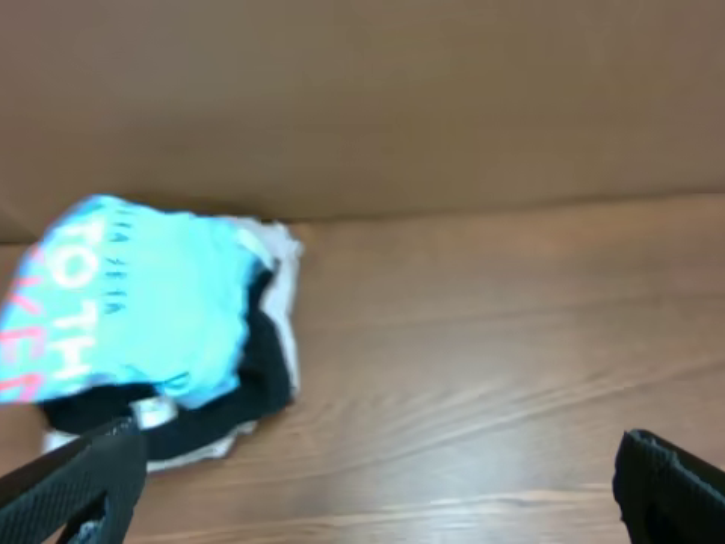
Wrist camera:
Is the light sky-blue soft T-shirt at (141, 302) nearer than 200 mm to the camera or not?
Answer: No
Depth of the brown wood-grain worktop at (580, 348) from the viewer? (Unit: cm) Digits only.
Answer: 60.1
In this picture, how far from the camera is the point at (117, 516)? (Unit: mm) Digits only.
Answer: 89
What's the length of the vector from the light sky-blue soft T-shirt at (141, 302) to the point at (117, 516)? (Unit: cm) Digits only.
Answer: 36.3
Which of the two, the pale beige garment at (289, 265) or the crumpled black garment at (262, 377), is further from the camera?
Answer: pale beige garment
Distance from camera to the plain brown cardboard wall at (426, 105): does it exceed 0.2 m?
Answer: Yes
